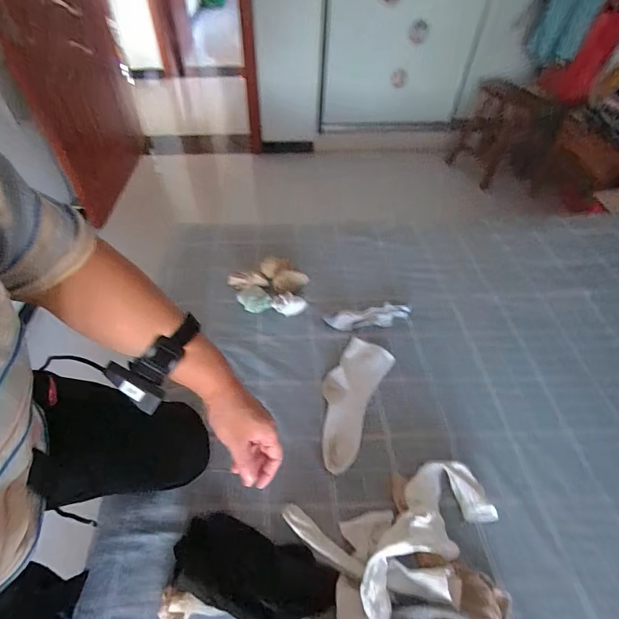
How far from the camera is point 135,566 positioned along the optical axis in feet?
1.91

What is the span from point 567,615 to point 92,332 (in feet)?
2.56

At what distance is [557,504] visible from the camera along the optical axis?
0.68 meters

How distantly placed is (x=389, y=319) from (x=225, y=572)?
1.981 ft

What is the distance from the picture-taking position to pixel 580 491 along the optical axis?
0.70 metres

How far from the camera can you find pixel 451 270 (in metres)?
1.07

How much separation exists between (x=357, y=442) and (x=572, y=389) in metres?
0.51

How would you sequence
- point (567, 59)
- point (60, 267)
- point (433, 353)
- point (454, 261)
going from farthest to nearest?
point (567, 59), point (454, 261), point (433, 353), point (60, 267)

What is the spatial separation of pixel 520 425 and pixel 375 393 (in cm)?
29.5

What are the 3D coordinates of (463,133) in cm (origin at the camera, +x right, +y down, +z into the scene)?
(92.2, -106.1, 226.2)

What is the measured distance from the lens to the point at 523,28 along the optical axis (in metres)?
2.11

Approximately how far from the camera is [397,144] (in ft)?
7.94

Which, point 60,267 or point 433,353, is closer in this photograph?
point 60,267

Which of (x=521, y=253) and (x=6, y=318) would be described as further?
(x=521, y=253)

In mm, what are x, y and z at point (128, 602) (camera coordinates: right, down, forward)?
(-278, 450, 556)

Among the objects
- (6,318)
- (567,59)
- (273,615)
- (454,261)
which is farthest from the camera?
(567,59)

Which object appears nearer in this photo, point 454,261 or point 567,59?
point 454,261

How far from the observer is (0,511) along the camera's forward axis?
259 millimetres

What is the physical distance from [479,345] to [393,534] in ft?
1.68

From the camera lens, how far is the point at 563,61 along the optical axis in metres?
2.07

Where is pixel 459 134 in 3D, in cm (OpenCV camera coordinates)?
(90.8, -106.2, 228.0)

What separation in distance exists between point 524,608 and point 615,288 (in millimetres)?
833

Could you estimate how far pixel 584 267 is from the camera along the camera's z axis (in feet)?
3.51
